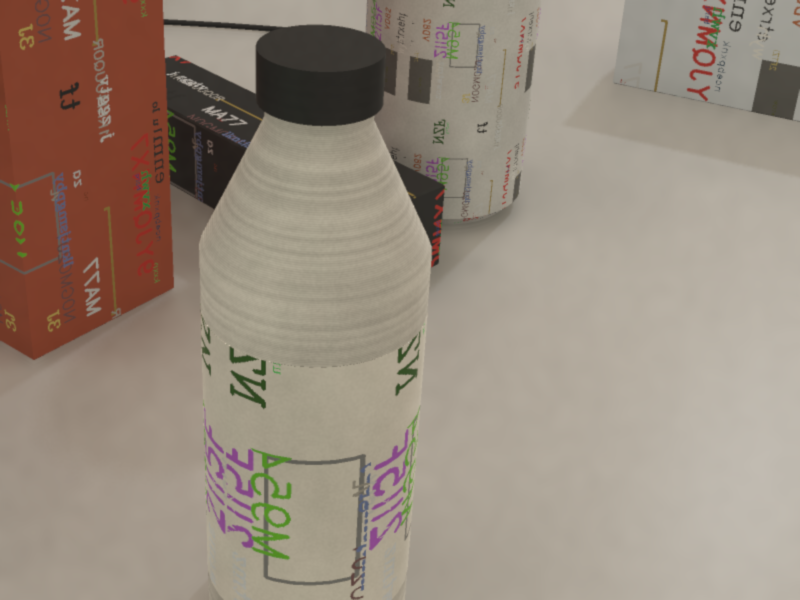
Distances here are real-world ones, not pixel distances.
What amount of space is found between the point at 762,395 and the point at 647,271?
9.4 cm

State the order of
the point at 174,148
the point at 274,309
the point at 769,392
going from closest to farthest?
the point at 274,309
the point at 769,392
the point at 174,148

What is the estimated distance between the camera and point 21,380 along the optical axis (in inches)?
18.84

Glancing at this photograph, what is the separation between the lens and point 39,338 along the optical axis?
1.597ft

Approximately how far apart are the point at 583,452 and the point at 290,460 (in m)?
0.159

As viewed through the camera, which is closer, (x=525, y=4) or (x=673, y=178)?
(x=525, y=4)

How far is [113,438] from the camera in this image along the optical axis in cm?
45.3

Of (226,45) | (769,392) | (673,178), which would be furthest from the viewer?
(226,45)

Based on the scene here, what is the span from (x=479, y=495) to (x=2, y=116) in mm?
202

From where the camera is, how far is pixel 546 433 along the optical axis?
1.538 ft

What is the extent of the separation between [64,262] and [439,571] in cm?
18.3

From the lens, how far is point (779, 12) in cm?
69.8

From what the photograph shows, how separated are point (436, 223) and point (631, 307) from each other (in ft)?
0.288

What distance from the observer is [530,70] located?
57.8 centimetres

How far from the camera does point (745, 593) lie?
1.329 ft

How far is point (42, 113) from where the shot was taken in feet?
1.473

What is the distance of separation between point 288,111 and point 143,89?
200 mm

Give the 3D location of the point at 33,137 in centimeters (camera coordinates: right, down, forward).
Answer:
(-12.5, -5.5, 45.0)

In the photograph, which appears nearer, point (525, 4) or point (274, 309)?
point (274, 309)

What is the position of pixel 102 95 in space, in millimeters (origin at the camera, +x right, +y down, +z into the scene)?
(-105, -72, 468)

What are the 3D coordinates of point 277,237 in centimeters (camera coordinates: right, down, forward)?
(-2.8, -1.4, 30.6)

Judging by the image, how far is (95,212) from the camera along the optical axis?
48.6 centimetres
